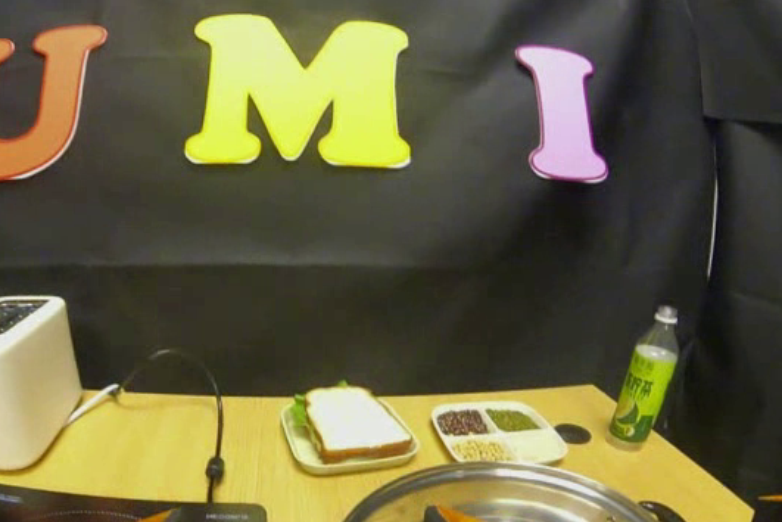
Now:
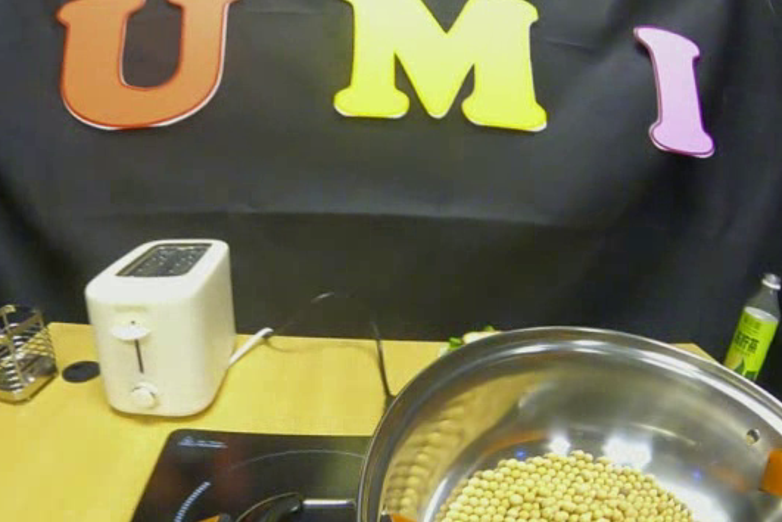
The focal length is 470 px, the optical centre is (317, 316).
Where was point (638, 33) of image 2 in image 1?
[521, 53]
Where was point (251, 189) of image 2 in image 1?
[105, 241]
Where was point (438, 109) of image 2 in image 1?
[291, 151]
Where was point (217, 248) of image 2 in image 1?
[52, 305]
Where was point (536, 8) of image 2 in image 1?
[408, 34]
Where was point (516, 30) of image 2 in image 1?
[382, 60]
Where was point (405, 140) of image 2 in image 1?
[259, 185]
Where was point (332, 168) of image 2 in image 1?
[184, 217]
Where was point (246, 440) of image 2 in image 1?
[44, 496]
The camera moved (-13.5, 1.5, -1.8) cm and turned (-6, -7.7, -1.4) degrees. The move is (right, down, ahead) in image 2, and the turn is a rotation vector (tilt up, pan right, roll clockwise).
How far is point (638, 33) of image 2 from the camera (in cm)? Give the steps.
In image 1: (521, 53)
Lens distortion: too large to triangulate
Depth by eye: about 57.5 cm
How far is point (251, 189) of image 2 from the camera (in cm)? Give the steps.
In image 1: (105, 241)
Lens distortion: too large to triangulate
Depth by eye: about 71.0 cm
